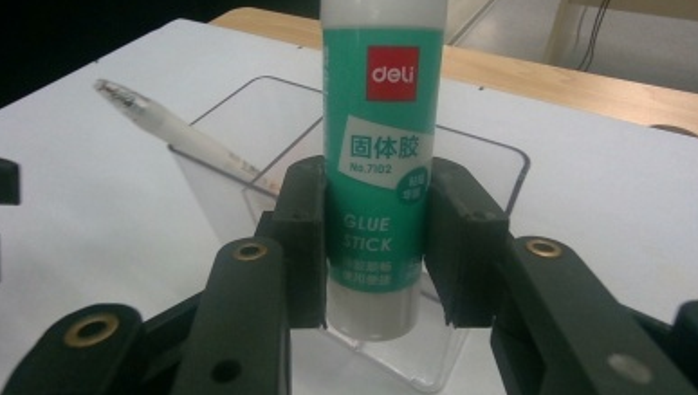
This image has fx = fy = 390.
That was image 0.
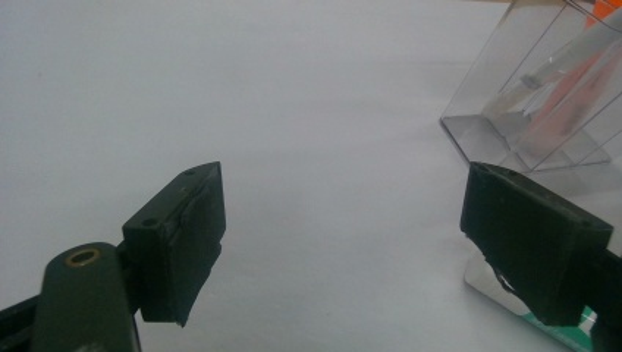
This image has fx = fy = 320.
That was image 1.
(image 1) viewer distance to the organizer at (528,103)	17.1 cm
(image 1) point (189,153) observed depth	18.5 cm
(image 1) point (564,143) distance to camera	19.4 cm
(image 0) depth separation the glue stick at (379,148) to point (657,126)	25.3 cm
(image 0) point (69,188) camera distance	29.4 cm
